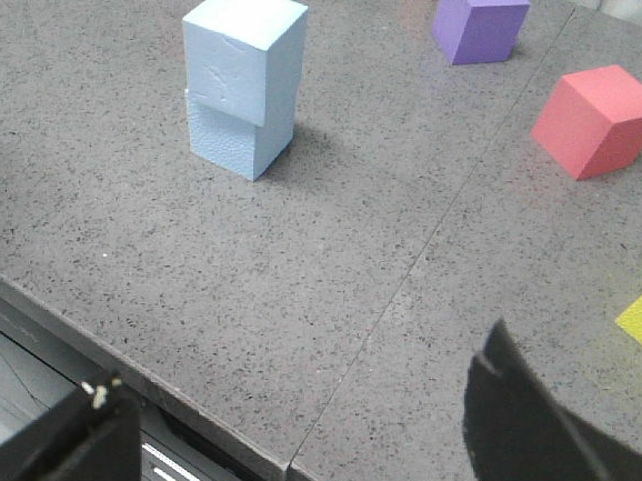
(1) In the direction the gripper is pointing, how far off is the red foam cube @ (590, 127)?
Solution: ~0.337 m
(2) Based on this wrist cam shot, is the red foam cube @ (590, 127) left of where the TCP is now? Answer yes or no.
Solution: no
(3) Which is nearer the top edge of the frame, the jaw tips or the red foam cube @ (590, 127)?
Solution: the red foam cube @ (590, 127)
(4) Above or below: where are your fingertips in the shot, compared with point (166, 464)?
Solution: above
